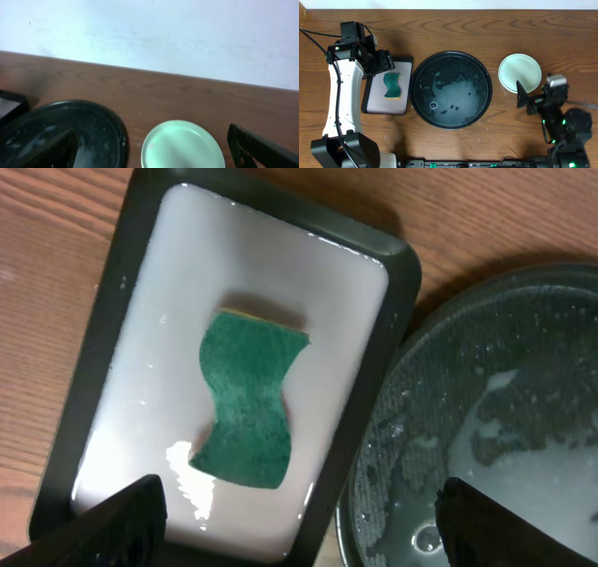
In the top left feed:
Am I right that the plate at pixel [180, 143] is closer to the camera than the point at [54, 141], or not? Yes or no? No
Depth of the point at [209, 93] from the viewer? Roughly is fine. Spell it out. Five hundred sixty-one millimetres
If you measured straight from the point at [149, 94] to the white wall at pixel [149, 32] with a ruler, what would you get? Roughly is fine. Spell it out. Two hundred thirty-one millimetres
